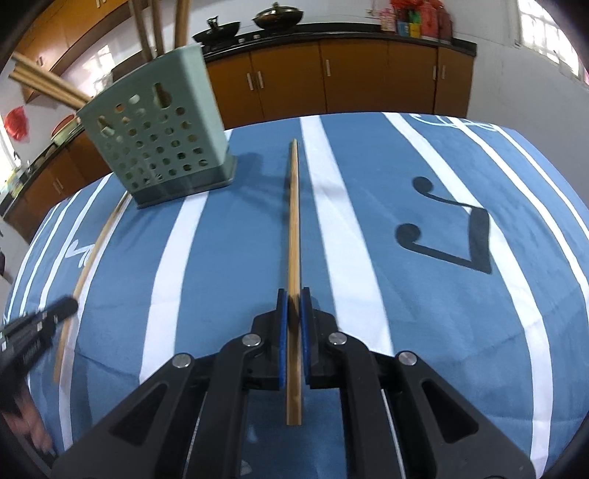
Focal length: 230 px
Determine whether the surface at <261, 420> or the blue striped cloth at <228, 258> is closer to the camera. the surface at <261, 420>
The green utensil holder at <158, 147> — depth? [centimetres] 17.1cm
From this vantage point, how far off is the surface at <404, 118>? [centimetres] 28.2cm
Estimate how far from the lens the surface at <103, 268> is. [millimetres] 173mm
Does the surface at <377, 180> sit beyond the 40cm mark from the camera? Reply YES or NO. NO
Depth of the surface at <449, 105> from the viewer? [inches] 44.5in
